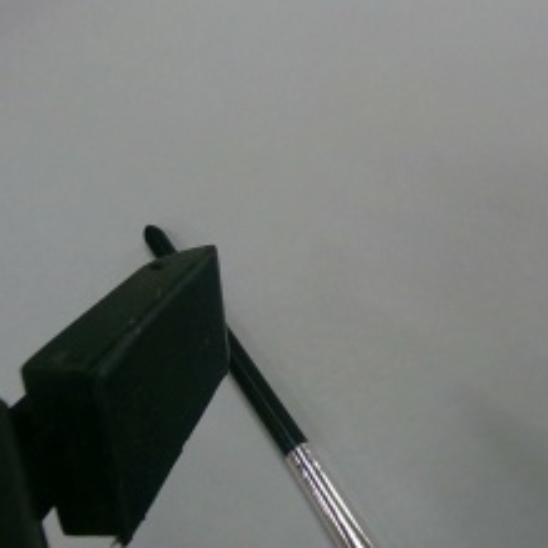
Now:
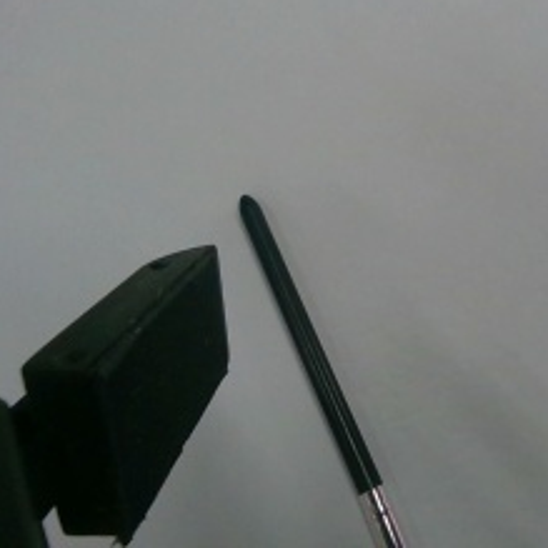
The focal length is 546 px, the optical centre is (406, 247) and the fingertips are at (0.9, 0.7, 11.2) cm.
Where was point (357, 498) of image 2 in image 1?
[283, 461]
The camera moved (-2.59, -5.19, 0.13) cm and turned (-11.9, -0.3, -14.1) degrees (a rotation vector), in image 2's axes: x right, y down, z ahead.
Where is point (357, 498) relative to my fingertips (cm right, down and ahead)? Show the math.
Match in image 1: (283, 461)
Lens distortion: small
With the camera's turn undone = (283, 461) rotated by (11.9, 0.3, 14.1) degrees = (260, 306)
Disparity in y = 306 − 498 = -192 px
Pixels from centre = 306 − 247 = 59 px
Depth = (focal length × move down − pixels from centre × move ahead) / disparity = (546 × (-5.19) − 59 × 0.13) / (-192) = (-2833.74 − 7.67) / (-192) = -2841.41 / (-192) = 14.8 cm
Right of the camera = (x − centre x) × depth / focal length = (357 − 406) × 14.8 / 546 = -1.3 cm
Down from the camera = (y − centre y) × depth / focal length = (498 − 247) × 14.8 / 546 = 6.8 cm
From the fingertips = (right, down, depth) − fingertips = (-1.3, 6.8, 14.8) − (0.9, 0.7, 11.2) = (-2.2, 6.1, 3.6) cm
Would closing now pinch that exact spot? no
